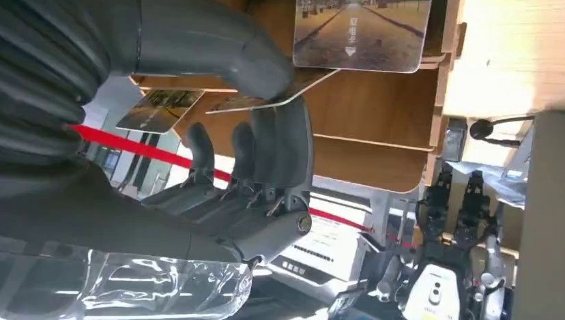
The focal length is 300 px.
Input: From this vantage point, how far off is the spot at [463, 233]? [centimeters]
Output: Its depth is about 176.2 centimeters.
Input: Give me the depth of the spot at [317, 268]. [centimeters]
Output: Roughly 657.1 centimeters.
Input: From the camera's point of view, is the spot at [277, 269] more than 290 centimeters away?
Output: yes
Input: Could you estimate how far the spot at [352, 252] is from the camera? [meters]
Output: The depth is 6.419 meters.
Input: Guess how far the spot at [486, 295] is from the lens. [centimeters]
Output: 163.0 centimeters.
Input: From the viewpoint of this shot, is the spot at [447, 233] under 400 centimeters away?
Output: yes
